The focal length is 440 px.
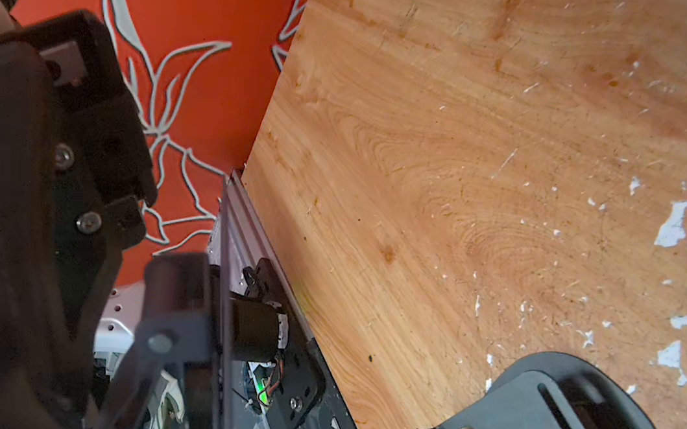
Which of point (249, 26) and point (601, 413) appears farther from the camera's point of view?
point (249, 26)

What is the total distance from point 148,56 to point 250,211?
0.245 meters

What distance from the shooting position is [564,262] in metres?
0.272

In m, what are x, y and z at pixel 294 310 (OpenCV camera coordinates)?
(-0.056, 0.100, 0.484)

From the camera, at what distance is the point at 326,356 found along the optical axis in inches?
16.33

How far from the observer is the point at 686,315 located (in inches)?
8.98

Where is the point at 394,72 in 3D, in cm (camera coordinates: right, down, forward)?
(3.8, -11.5, 42.6)

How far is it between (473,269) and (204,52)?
478 mm

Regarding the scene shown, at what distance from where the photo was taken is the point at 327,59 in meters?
0.529

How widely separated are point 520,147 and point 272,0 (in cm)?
44.3

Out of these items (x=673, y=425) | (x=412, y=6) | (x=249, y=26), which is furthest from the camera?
(x=249, y=26)

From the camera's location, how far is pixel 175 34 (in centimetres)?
58.6

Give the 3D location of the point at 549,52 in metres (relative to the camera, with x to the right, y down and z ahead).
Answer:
(0.114, -0.086, 0.311)

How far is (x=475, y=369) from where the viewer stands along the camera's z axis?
0.970 ft

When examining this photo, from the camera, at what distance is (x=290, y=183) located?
542 millimetres

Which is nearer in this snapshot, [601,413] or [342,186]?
[601,413]

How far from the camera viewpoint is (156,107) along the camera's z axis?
61.9 centimetres

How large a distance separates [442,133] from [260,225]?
30.1 cm

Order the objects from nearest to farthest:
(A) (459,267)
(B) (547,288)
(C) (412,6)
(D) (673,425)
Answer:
1. (D) (673,425)
2. (B) (547,288)
3. (A) (459,267)
4. (C) (412,6)

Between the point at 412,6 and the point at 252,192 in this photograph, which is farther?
the point at 252,192

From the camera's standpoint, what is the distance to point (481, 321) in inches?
11.85

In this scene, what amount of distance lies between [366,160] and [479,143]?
0.390 ft

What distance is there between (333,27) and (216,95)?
214mm
